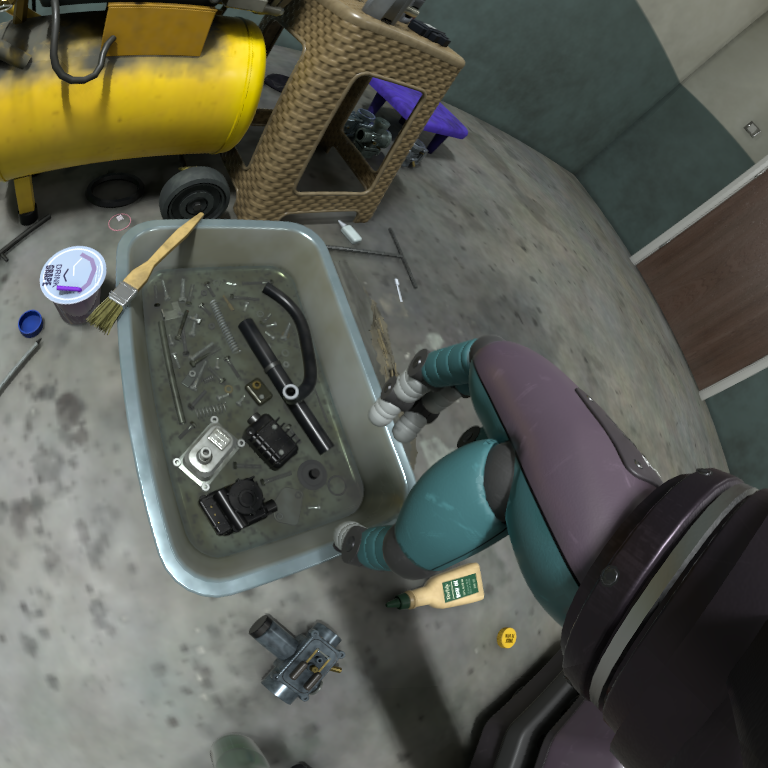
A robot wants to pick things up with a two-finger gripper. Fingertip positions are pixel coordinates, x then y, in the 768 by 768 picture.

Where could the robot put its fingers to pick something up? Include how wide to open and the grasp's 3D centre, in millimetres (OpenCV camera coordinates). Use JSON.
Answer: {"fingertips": [[239, 456], [296, 427]], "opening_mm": 75, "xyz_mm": [-123, 62, 399]}

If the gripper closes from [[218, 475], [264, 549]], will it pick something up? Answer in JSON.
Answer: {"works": false, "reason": "blocked"}

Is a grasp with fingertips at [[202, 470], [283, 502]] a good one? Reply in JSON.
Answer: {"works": false, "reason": "slips"}

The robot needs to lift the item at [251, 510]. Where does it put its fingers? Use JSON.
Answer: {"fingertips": [[222, 475], [253, 536]]}

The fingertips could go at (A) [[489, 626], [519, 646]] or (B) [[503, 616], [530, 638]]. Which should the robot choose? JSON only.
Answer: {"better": "A", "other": "misses"}

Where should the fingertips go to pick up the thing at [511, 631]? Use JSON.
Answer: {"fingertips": [[501, 654], [507, 620]]}

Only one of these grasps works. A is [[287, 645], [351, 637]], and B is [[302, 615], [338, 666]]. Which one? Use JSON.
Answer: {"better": "B", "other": "slips"}

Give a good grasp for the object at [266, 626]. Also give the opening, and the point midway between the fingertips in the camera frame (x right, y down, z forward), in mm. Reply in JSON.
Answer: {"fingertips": [[296, 624], [336, 668]], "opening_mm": 69, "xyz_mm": [-70, 276, 336]}

